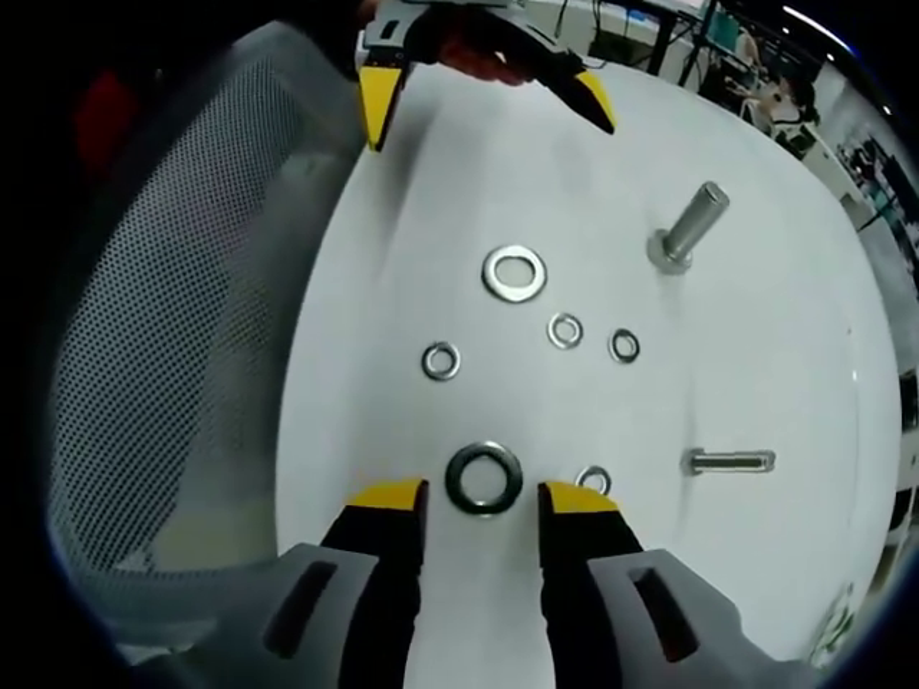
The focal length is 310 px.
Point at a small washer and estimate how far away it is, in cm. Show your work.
Location: (441, 348)
Edge pixels: (441, 342), (441, 381)
Apparent size = 381 - 342 = 39 px
Real size ≈ 1.9 cm
Distance from the camera = focal length × real size / apparent size = 310 × 1.9 / 39 = 15.1 cm
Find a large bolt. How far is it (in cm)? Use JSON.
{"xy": [671, 247], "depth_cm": 14.8}
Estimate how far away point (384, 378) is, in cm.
14.7
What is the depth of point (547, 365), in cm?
14.6
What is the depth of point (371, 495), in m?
0.09
